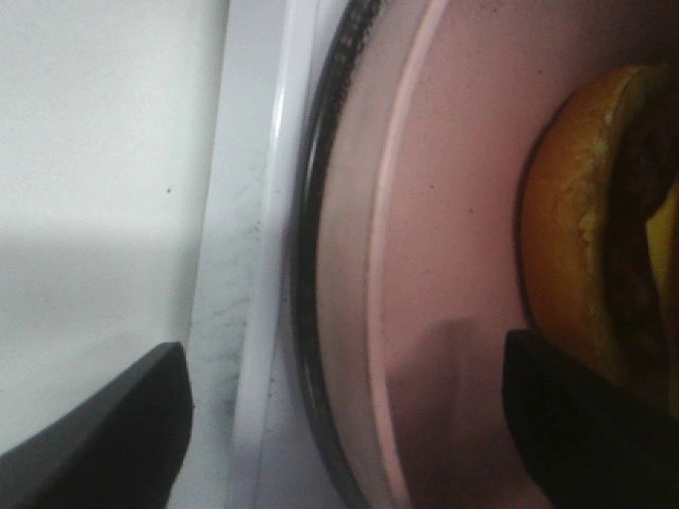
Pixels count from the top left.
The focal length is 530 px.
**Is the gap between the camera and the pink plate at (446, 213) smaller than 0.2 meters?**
yes

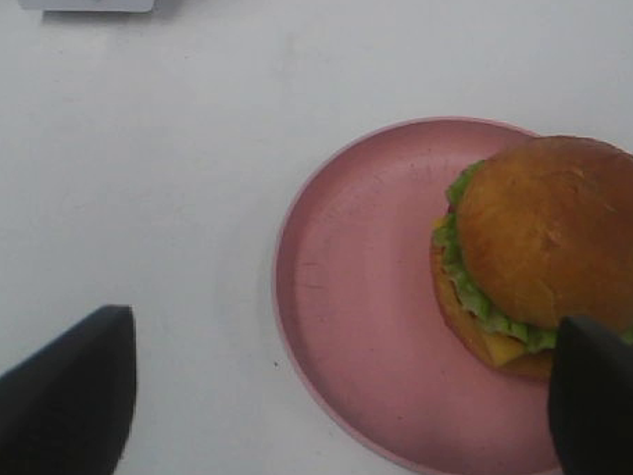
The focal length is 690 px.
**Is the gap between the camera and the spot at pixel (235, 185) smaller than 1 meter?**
yes

